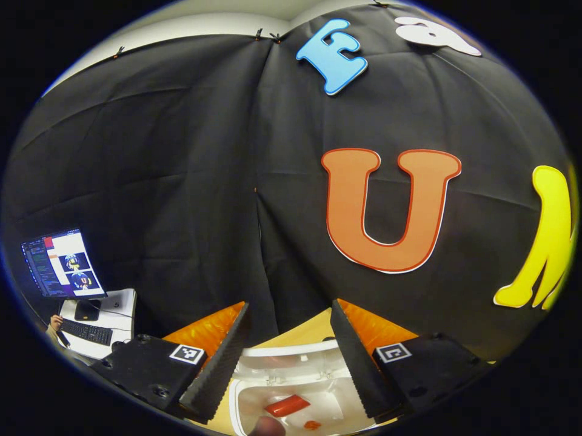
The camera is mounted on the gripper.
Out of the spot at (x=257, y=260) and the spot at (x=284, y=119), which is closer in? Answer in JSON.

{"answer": "spot at (x=284, y=119)"}

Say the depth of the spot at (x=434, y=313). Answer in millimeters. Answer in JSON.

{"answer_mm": 282}

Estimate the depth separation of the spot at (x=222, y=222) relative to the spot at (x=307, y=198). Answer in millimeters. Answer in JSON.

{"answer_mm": 111}

